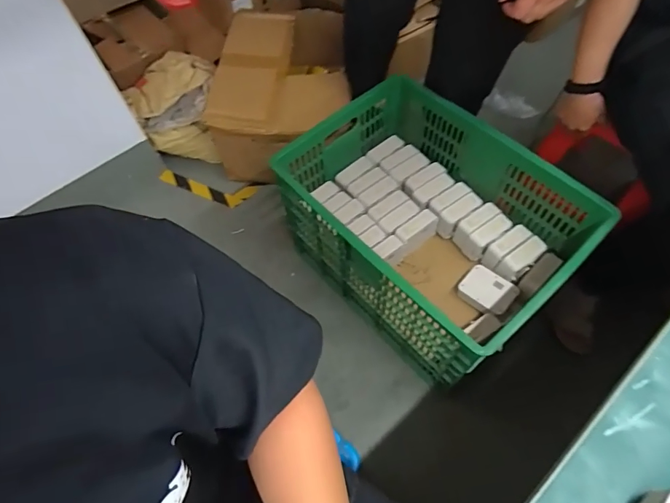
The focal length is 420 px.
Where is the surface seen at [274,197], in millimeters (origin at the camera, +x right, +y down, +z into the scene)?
(-204, -180, 1418)

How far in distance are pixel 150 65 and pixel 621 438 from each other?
165.8 centimetres

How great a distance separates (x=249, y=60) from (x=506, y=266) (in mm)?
1051

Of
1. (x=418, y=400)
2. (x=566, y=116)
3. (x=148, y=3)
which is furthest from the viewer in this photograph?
(x=148, y=3)

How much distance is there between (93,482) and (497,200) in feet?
3.708

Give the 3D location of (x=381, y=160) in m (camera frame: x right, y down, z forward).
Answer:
(0.137, -0.268, 1.246)

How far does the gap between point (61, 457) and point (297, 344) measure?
18.3 cm

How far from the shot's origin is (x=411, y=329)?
3.288ft

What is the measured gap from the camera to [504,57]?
3.475 feet

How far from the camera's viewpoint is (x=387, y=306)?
102.8 centimetres

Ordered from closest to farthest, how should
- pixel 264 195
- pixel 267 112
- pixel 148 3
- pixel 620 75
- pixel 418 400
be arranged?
pixel 620 75 → pixel 418 400 → pixel 267 112 → pixel 264 195 → pixel 148 3

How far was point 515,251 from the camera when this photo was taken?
1.083 meters

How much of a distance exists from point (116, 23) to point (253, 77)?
787 millimetres

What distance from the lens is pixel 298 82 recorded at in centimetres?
131.0

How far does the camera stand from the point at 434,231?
117.8cm

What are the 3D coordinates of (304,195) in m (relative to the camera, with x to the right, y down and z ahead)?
(-0.074, -0.132, 1.003)

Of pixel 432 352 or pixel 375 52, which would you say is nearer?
pixel 432 352

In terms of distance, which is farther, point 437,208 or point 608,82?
point 437,208

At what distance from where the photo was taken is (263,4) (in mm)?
1537

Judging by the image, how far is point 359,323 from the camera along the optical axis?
1.240m

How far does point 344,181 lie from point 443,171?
0.956 feet

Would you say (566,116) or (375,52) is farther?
(375,52)

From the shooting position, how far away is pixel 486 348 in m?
0.774
